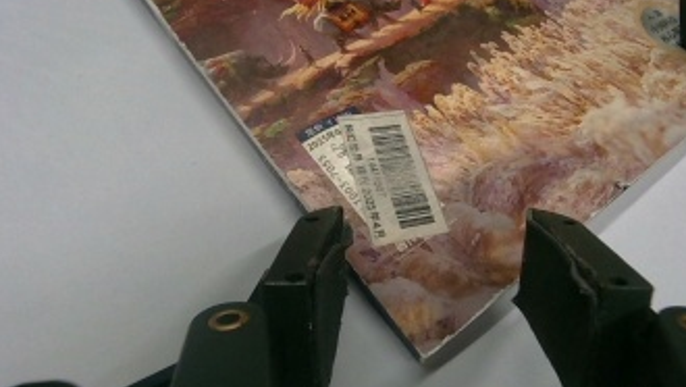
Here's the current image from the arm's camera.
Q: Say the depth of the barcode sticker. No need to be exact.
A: 5 in.
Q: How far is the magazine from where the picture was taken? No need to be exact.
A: 6 in.
